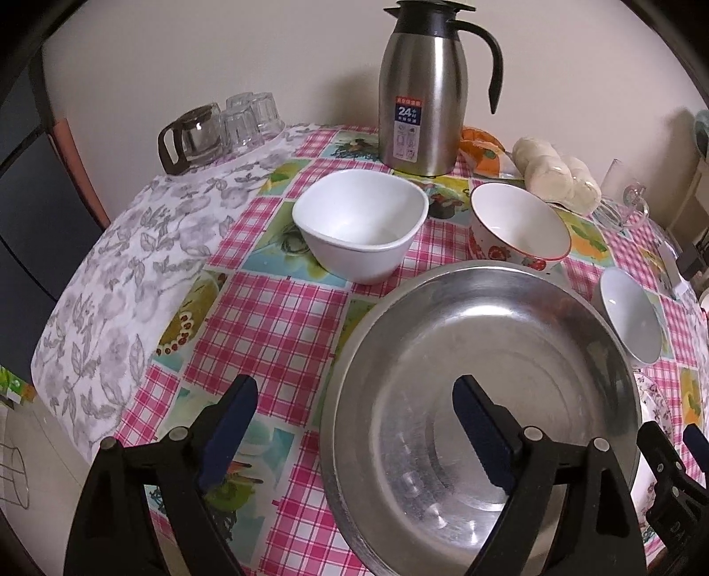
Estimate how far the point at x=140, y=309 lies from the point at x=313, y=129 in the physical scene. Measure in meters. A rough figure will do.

0.47 m

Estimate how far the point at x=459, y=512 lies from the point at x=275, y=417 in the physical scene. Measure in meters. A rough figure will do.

0.15 m

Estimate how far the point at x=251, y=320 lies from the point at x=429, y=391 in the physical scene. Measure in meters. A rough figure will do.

0.16 m

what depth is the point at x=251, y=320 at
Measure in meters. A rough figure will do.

0.24 m

